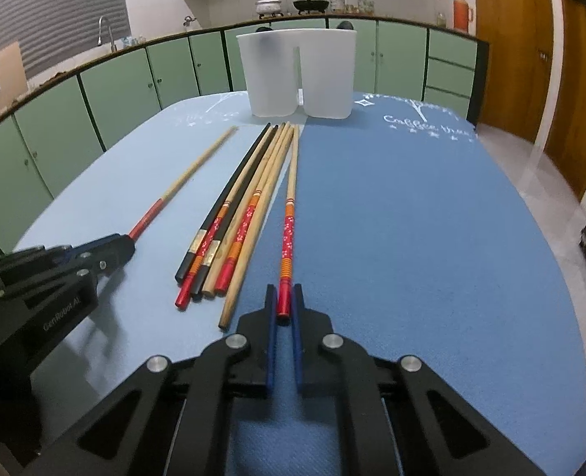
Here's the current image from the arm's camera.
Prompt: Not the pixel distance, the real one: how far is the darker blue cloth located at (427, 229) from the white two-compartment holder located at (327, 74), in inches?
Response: 8.9 in

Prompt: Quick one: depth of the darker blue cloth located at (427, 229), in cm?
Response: 15.8 cm

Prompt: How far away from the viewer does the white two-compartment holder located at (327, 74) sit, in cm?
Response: 26.2 cm

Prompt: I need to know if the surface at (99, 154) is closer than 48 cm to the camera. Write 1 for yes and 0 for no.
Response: 0

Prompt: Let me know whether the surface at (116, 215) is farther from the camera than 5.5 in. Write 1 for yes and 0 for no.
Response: 1

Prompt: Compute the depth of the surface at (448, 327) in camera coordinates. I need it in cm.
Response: 10.9 cm

